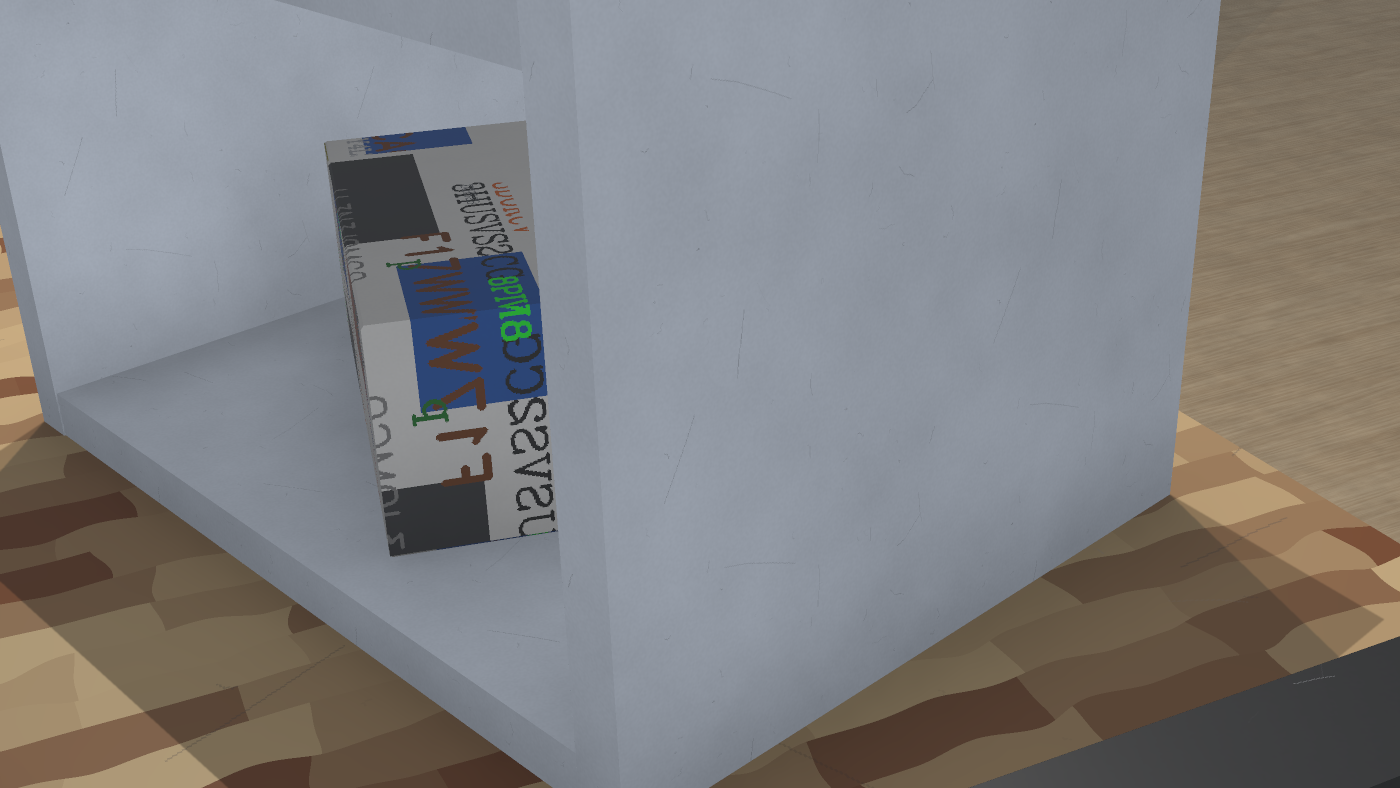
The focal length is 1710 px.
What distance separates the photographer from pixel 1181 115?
0.42m

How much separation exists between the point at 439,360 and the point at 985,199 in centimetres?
13.6

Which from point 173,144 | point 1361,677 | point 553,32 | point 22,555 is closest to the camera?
point 1361,677

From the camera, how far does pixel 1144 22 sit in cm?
39.9

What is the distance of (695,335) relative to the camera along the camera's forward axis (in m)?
0.33

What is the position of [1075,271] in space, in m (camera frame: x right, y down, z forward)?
(0.090, -0.029, 0.411)

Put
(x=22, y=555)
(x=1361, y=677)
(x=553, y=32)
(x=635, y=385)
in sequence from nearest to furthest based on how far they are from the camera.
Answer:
(x=1361, y=677) < (x=553, y=32) < (x=635, y=385) < (x=22, y=555)

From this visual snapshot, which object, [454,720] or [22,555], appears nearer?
[454,720]

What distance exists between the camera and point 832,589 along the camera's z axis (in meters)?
0.38

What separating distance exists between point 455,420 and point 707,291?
11.9cm

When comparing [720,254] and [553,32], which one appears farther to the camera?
[720,254]

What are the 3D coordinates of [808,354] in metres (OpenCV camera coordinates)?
(0.022, -0.008, 0.351)

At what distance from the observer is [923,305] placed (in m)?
0.37

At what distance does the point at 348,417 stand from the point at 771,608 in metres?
0.19

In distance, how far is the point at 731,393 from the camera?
0.34 meters

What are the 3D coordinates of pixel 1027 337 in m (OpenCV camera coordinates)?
(0.078, -0.013, 0.405)

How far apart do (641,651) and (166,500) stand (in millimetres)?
205

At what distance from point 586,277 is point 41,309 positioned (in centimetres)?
28.0

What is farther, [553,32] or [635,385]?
[635,385]

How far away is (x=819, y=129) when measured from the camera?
1.089 ft

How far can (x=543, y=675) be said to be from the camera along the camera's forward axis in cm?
38.7

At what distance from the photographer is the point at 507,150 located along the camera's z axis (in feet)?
1.72

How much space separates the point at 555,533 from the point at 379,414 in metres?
0.06
